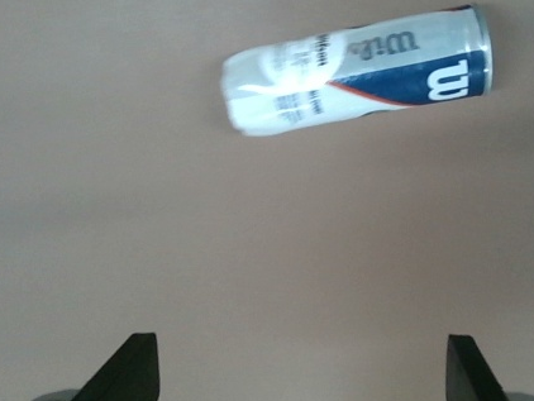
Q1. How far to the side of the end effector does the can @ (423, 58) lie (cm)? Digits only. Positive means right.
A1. +7.9

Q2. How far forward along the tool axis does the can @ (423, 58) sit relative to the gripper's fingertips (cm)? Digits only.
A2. 22.6

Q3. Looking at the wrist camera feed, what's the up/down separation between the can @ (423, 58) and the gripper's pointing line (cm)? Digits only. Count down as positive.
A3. -13.4

